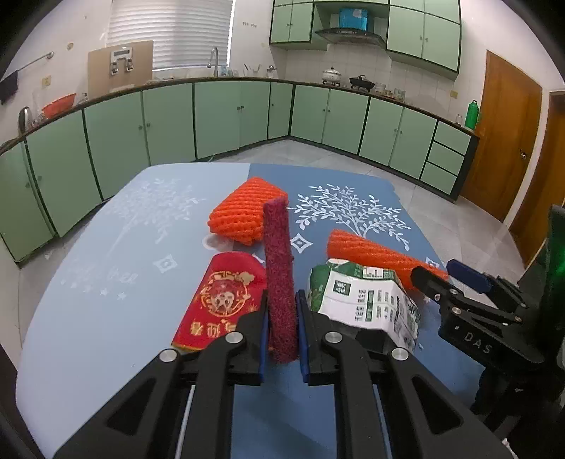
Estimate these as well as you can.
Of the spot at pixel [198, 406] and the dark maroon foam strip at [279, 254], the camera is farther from the dark maroon foam strip at [279, 254].
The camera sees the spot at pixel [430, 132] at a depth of 1.51 m.
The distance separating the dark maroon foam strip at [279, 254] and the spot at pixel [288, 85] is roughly 2.63 m.
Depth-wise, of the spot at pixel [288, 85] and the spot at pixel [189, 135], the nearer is the spot at pixel [189, 135].
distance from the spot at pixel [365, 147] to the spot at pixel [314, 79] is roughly 1.30 m
